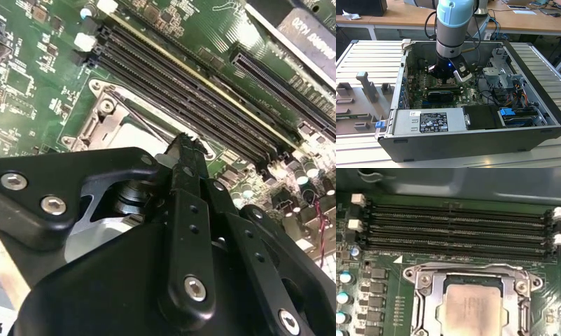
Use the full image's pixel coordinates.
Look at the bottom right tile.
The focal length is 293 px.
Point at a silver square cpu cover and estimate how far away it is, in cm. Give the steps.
Position in the image: (426, 315)
Opposite edges: (412, 315), (529, 319)
Size in the image = sqrt((529 - 412)^2 + (319 - 315)^2) = 117 px
Actual size: about 8.2 cm
Depth = focal length * actual size / size in the image = 293 * 8.2 / 117 = 20.5 cm
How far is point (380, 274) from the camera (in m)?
0.21
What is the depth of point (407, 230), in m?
0.22
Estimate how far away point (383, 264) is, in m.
0.22
